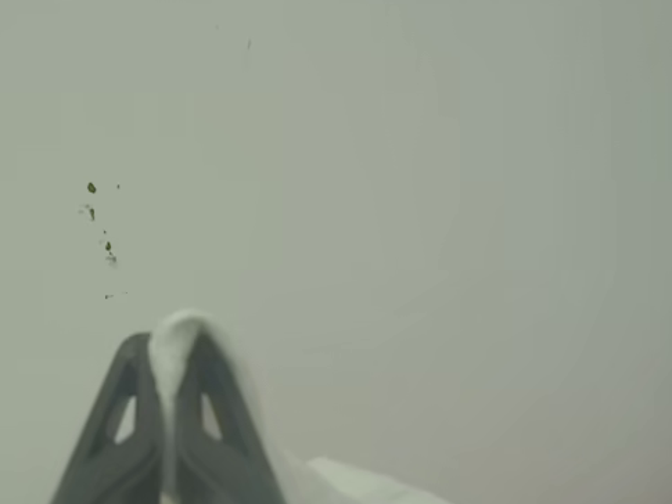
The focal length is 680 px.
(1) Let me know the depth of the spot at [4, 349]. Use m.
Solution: About 0.354 m
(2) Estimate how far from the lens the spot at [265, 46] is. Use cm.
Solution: About 42.4 cm
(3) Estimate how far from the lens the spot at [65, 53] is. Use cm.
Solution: About 36.9 cm
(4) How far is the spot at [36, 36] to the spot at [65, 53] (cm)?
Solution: About 1.8 cm
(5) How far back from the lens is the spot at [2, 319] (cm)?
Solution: About 35.4 cm
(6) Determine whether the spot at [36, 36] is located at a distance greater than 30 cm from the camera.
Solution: Yes
